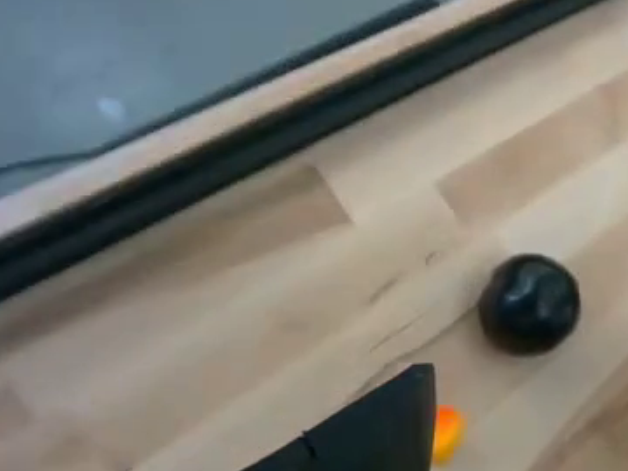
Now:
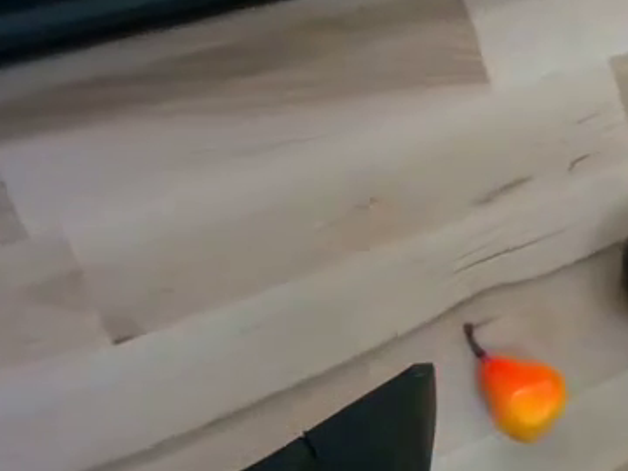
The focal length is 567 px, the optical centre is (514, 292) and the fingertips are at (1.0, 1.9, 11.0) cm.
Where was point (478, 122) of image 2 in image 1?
[352, 249]
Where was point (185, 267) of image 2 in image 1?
[164, 405]
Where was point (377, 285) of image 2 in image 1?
[311, 378]
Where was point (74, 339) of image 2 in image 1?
out of view
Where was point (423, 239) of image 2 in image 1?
[335, 337]
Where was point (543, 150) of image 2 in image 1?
[404, 255]
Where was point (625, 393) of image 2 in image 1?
[515, 410]
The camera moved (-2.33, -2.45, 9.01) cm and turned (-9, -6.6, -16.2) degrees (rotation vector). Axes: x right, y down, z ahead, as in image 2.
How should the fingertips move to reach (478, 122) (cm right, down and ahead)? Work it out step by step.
Same point in image 1: (352, 249)
Lens distortion: small
With the camera's turn undone = (352, 249) rotated by (9, 6.6, 16.2) degrees = (447, 126)
Shift in x = 447 − 478 = -31 px
Pixels from centre = 447 − 514 = -67 px
Depth = (focal length × move right − pixels from centre × move ahead) / shift = (567 × (-2.33) − (-67) × 9.01) / (-31) = (-1321.11 − (-603.67)) / (-31) = -717.44 / (-31) = 23.1 cm
Right of the camera = (x − centre x) × depth / focal length = (478 − 514) × 23.1 / 567 = -1.5 cm
Down from the camera = (y − centre y) × depth / focal length = (122 − 292) × 23.1 / 567 = -6.9 cm
Offset = (right, down, depth) − fingertips = (-1.5, -6.9, 23.1) − (1.0, 1.9, 11.0) = (-2.5, -8.8, 12.1) cm
Between the fingers? no
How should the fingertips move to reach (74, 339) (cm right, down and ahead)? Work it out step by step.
Same point in image 1: out of view, so can't triangulate
Depth ≈ 19.6 cm
Right of the camera ≈ -15.4 cm
Down from the camera ≈ 1.6 cm
Offset = (right, down, depth) − fingertips = (-15.4, 1.6, 19.6) − (1.0, 1.9, 11.0) = (-16.4, -0.3, 8.6) cm
Between the fingers? no
